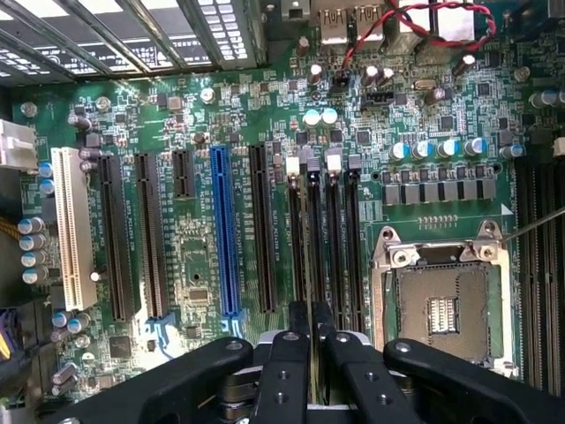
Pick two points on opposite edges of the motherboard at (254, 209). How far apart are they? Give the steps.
True span ≈ 27.1 cm
Edges: (26, 219), (518, 198)
Span in pixels = sqrt((518 - 26)^2 + (219 - 198)^2) = 492 px
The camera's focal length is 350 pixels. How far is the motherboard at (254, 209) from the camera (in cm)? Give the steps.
Depth = focal length * true span / span in pixels = 350 * 27.1 / 492 = 19.3 cm
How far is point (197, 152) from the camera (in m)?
0.193
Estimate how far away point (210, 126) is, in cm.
19.2
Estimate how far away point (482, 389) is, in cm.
8.0
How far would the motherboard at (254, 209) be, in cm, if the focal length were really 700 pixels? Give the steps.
Depth = focal length * true span / span in pixels = 700 * 27.1 / 492 = 38.6 cm
